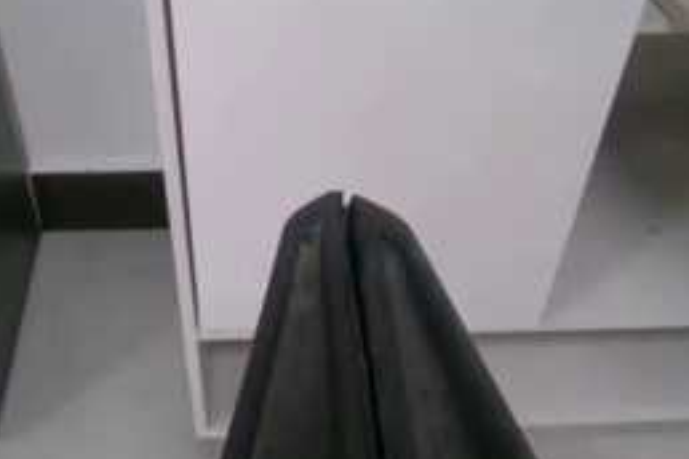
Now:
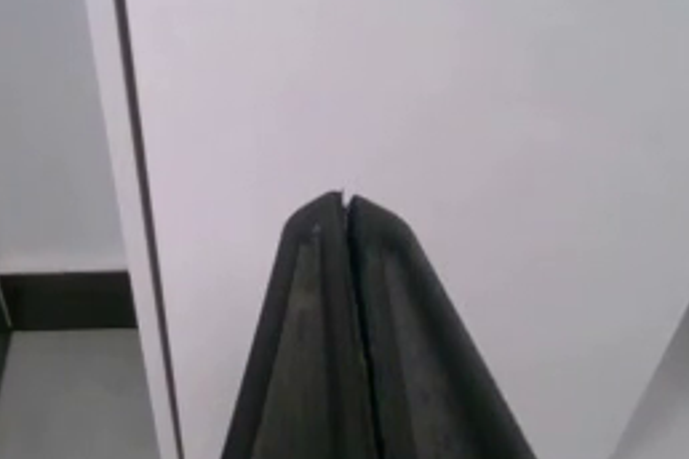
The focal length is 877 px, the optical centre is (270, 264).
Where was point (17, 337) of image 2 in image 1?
[46, 236]
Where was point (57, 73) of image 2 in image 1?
out of view
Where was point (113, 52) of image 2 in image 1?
out of view
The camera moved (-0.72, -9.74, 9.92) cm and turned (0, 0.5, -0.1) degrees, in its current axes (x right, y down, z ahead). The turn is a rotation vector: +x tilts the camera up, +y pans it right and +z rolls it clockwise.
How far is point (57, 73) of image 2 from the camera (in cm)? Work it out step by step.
In image 1: out of view, so can't triangulate
Depth by eye ~ 63.4 cm
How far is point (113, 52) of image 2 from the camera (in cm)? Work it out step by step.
In image 1: out of view, so can't triangulate
Depth by eye ~ 30.5 cm
